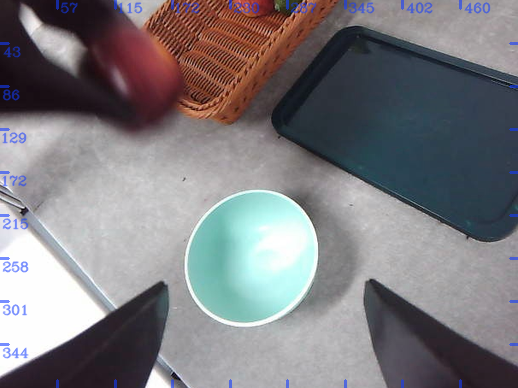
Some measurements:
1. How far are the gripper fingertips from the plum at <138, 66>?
Roughly 12.0 centimetres.
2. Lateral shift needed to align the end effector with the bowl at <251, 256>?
Around 1.4 centimetres to the left.
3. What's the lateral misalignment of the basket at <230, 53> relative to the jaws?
4.6 centimetres to the left, more or less.
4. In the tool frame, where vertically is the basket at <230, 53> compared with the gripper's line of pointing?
Roughly 6.9 centimetres up.
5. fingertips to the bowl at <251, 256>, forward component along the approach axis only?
23.2 centimetres in the pointing direction.
